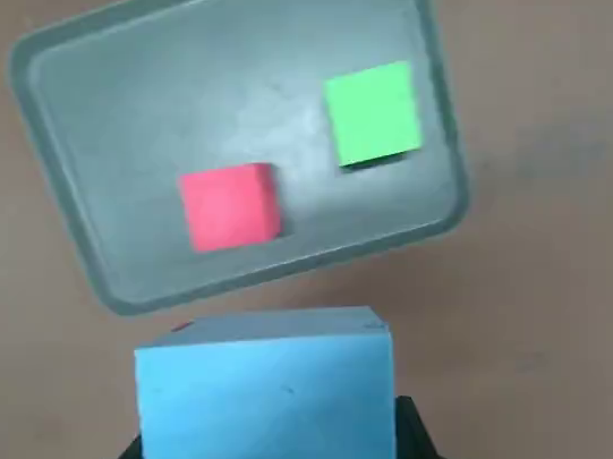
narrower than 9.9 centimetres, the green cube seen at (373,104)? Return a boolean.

true

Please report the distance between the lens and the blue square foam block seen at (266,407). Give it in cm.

10.5 centimetres

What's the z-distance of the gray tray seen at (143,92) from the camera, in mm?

371 millimetres

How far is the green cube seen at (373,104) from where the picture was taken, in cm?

30.7 centimetres

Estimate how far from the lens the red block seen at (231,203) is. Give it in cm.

32.7 centimetres

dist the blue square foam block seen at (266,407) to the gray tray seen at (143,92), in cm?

35.3 centimetres

